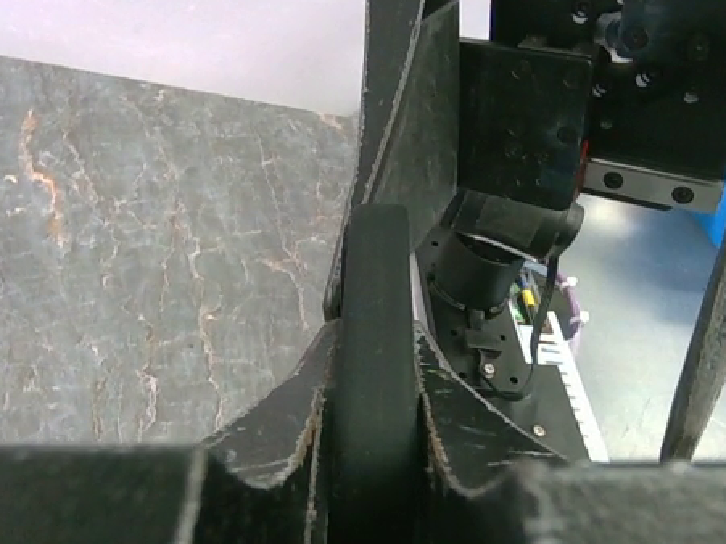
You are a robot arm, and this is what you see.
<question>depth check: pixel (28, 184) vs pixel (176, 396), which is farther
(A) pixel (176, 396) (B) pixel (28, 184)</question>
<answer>B</answer>
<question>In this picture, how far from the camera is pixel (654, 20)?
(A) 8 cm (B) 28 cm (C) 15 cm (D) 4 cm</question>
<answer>C</answer>
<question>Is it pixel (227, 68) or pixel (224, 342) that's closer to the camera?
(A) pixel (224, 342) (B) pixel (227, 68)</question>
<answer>A</answer>
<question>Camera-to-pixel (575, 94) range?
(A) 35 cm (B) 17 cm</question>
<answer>B</answer>
